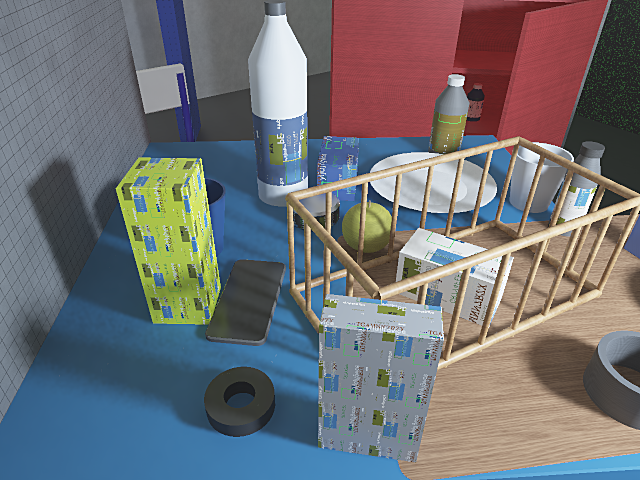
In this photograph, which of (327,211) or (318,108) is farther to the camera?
(318,108)

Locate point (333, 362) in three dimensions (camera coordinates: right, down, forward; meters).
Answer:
(0.011, 0.099, 0.385)

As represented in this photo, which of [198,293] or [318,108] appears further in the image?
[318,108]

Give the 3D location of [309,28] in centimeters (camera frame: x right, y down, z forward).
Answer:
(-9.4, -189.7, 428.8)

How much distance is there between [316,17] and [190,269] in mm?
4252

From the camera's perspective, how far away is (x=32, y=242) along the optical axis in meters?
0.55

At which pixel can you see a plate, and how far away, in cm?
(439,184), 87.7 cm

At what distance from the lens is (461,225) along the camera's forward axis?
77.5 cm

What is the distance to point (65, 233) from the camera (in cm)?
63.1

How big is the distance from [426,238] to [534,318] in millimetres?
163

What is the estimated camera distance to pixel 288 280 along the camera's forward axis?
0.66 meters

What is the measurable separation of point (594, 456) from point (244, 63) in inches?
161.74

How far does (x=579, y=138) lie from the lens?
337.3 cm

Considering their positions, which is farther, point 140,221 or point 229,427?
point 140,221

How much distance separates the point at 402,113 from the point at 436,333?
4.763 ft

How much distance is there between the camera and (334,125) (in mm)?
1762

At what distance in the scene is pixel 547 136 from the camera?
1.58 metres

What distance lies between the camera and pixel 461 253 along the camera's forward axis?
598 millimetres
